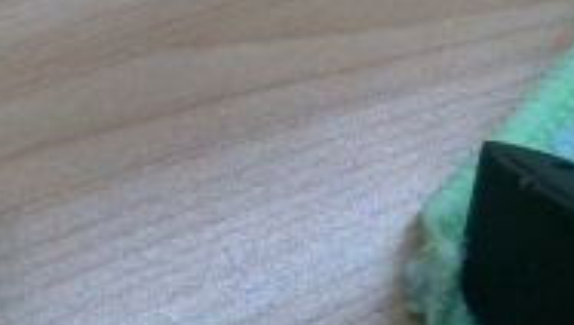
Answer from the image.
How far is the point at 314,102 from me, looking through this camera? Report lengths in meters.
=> I'd estimate 0.121 meters.
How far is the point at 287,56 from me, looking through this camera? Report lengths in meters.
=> I'd estimate 0.125 meters.
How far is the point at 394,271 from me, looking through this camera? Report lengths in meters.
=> I'd estimate 0.108 meters.
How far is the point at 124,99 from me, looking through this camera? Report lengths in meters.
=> I'd estimate 0.114 meters.
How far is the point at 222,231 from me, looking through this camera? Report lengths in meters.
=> I'd estimate 0.107 meters.
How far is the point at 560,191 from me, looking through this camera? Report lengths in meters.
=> I'd estimate 0.082 meters.
